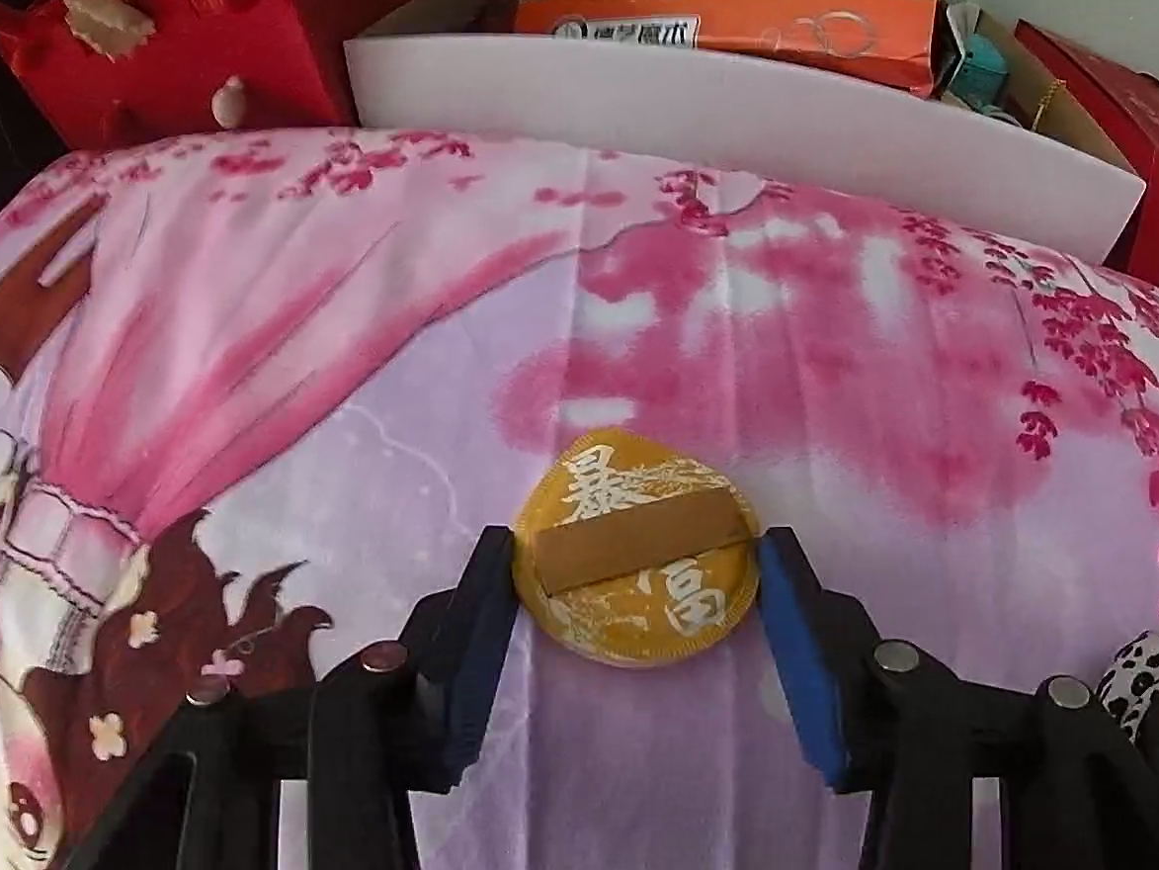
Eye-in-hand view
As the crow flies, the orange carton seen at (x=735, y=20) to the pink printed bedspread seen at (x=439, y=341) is 198mm.
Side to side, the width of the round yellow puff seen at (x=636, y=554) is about 51mm.
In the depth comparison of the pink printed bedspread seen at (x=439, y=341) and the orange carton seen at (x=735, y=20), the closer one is the pink printed bedspread.
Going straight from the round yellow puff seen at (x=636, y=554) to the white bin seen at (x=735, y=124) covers 198mm.
